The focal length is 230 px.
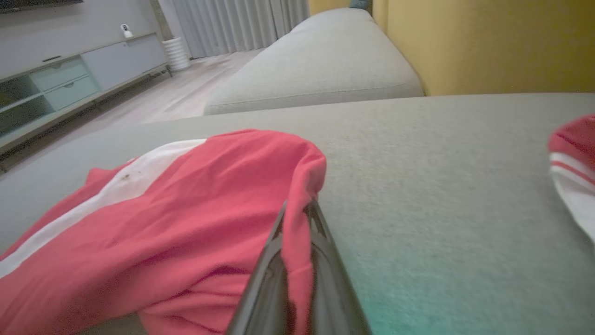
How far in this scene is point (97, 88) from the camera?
193.9 cm

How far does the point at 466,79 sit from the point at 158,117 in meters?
1.823

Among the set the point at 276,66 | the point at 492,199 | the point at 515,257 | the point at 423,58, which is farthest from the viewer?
the point at 276,66

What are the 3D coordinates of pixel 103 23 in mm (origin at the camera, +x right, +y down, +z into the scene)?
(-1972, -1649, 2201)

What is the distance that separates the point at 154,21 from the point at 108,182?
372.4 cm

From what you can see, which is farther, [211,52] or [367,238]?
[211,52]

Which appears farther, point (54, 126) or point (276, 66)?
point (54, 126)

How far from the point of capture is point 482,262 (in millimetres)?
122

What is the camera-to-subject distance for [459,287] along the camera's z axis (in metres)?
0.115

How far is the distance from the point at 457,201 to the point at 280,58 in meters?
0.678

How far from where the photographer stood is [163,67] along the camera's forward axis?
2.901 metres

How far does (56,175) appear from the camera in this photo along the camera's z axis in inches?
12.09

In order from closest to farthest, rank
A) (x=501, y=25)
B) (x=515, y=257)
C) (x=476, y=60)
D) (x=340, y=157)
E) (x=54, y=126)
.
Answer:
(x=515, y=257), (x=340, y=157), (x=501, y=25), (x=476, y=60), (x=54, y=126)

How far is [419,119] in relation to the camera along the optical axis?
9.79 inches

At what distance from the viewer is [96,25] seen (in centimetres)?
213.8

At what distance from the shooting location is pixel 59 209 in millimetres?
179

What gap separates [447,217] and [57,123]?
255.2cm

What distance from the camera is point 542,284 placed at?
109 millimetres

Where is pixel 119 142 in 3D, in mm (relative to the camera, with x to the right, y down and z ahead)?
(-284, -69, 358)

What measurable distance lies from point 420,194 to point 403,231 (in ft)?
0.119

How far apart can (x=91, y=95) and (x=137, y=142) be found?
228.9 centimetres

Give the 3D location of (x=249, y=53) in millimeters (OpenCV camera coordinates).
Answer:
(-674, -1858, 3177)
